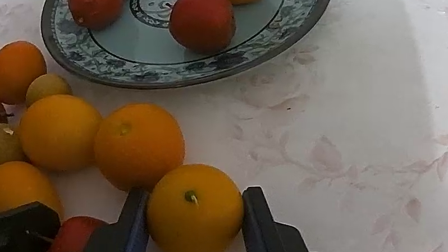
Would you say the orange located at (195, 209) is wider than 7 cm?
no

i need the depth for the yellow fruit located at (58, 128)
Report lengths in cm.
The camera is 13.2 cm from the yellow fruit located at (58, 128).

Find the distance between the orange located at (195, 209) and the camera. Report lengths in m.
I'd say 0.098 m.

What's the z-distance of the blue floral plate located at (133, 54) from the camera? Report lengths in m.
It's roughly 0.178 m from the lens.

